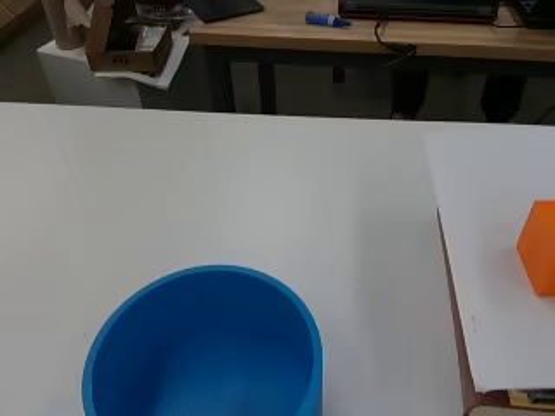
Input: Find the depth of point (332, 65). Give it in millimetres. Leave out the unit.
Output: 1109
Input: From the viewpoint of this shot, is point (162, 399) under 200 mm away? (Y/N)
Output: N
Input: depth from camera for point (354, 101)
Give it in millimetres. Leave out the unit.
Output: 2112
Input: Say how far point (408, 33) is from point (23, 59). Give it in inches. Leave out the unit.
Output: 82.9
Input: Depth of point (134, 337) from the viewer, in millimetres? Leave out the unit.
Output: 401
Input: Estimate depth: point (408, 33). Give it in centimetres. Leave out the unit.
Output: 105.7
